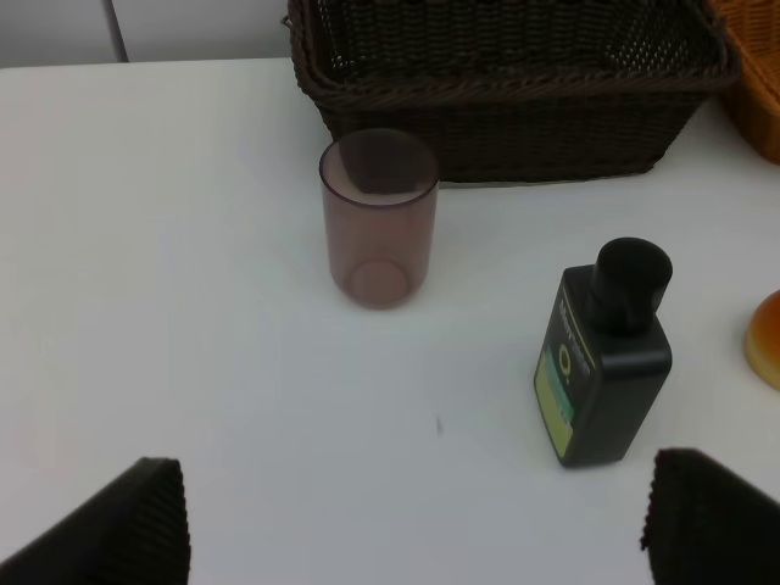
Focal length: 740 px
Query: Could you tell me the width of the mauve cup? I need it in m.
Result: About 0.062 m.
Query: Do you think the label or the dark basket is closer to the camera?
Result: The label.
Query: camera to the mauve cup distance pls
I need it in m.
Result: About 0.438 m.
Query: How long is the mauve cup physically? I need it in m.
Result: About 0.109 m.
